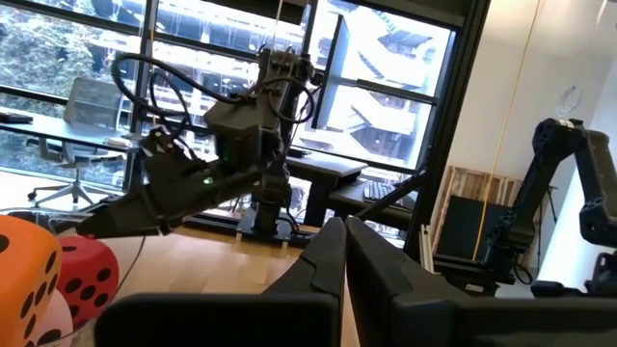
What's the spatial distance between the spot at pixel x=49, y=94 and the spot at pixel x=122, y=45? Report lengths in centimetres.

The 3D distance between the spot at pixel x=49, y=94 and the spot at pixel x=122, y=45 comes to 69.1 centimetres.

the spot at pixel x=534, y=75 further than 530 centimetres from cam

No

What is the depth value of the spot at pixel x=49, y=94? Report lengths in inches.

The camera is separated from the spot at pixel x=49, y=94 by 93.7 inches.

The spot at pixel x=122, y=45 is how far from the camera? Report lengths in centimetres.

The distance from the camera to the spot at pixel x=122, y=45 is 234.9 centimetres.

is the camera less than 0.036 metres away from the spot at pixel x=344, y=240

No

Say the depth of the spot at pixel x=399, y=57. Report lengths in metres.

From the lens, the spot at pixel x=399, y=57 is about 2.424 metres away.

